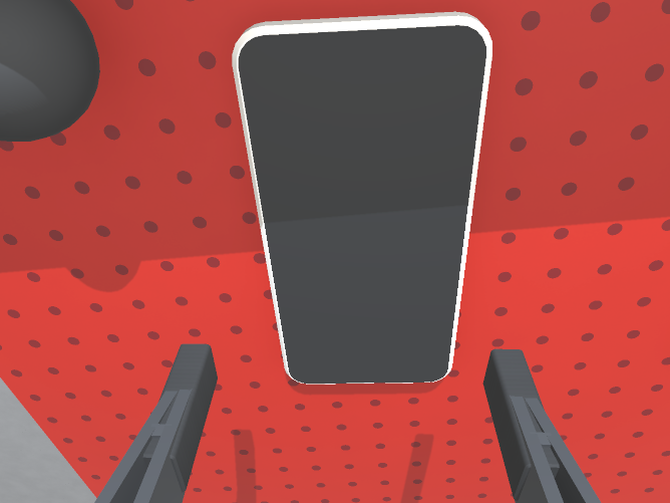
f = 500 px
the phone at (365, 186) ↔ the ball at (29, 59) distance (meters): 0.095
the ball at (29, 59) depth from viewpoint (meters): 0.111
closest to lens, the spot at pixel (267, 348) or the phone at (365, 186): phone at (365, 186)
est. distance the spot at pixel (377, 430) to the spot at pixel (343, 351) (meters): 0.070
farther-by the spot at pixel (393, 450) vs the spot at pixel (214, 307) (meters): 0.059
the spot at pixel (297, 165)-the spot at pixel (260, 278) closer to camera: spot at pixel (297, 165)
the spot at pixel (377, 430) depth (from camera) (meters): 0.254
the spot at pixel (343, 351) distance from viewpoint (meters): 0.207
